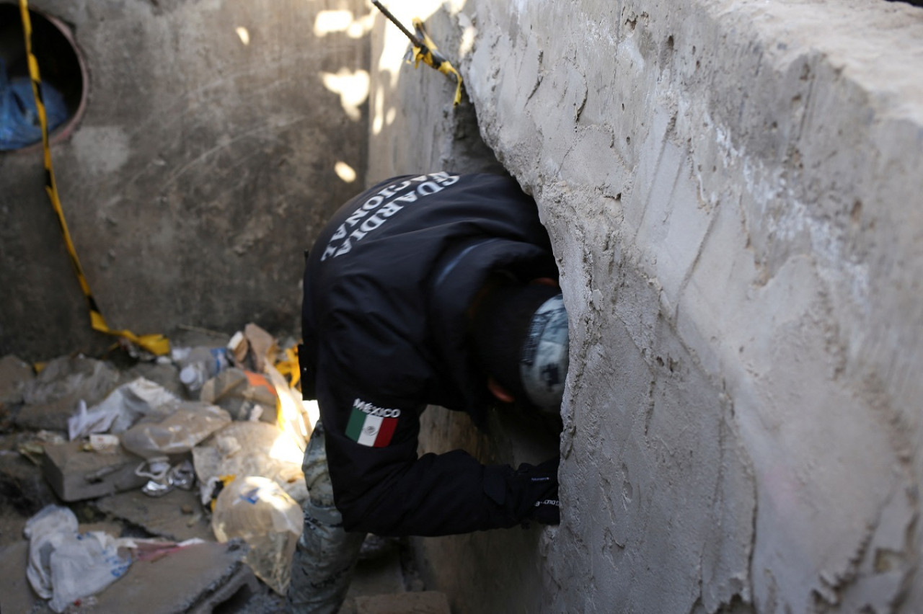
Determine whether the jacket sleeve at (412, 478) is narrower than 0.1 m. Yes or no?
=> no
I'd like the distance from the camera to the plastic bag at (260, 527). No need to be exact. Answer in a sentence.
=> It's 2.4 m away.
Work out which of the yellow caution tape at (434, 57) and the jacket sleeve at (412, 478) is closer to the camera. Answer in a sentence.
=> That's the jacket sleeve.
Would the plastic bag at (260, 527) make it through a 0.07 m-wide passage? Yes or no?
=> no
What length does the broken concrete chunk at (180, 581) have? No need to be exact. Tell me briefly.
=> About 0.4 m.
